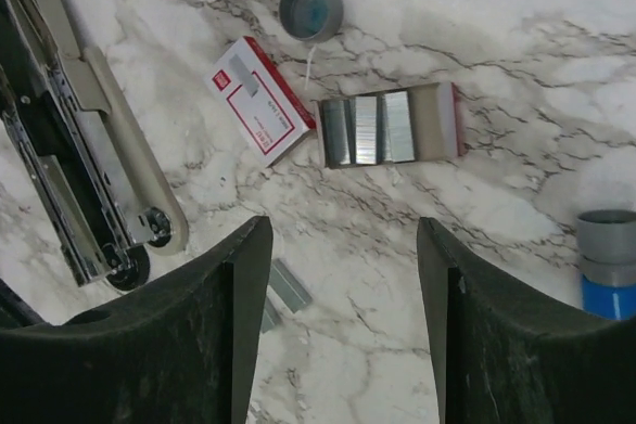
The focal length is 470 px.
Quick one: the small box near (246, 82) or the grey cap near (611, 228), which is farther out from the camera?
the small box

